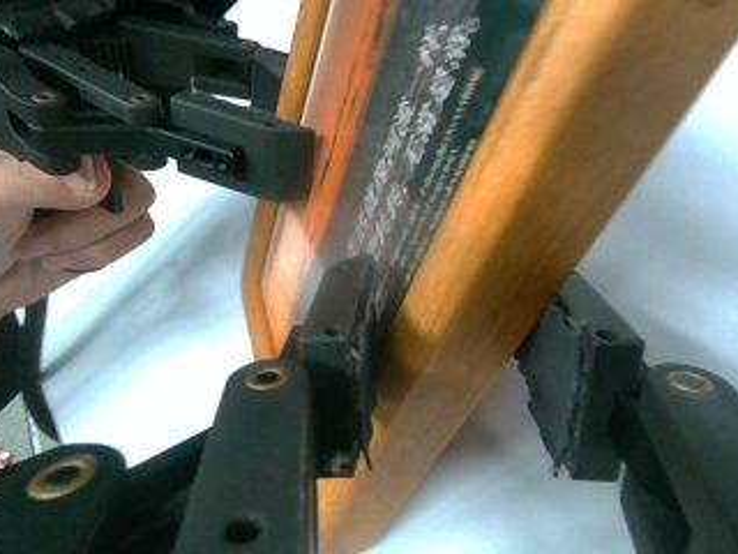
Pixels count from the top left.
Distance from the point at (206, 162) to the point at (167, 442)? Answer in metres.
About 0.137 m apart.
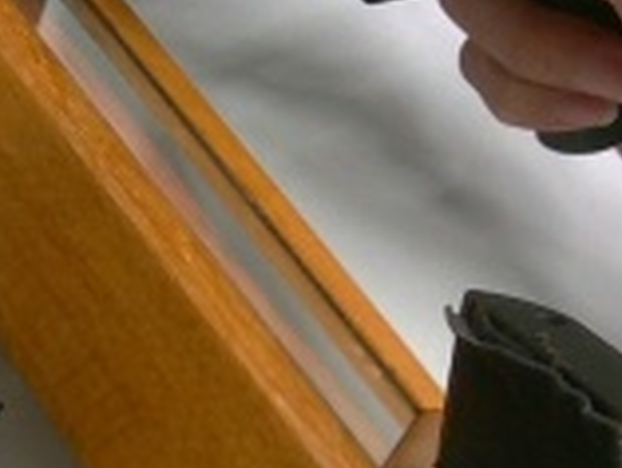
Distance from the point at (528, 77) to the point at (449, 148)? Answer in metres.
About 0.070 m apart.
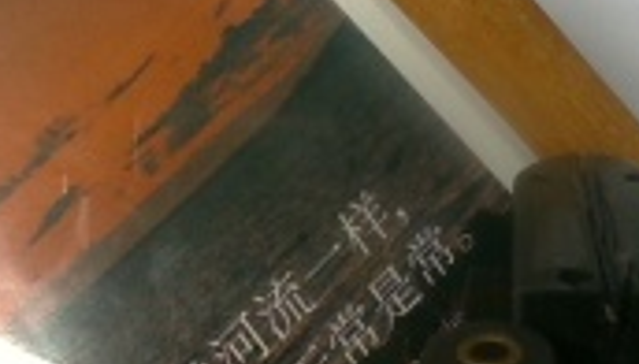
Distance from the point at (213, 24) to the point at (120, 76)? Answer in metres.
About 0.012 m apart.
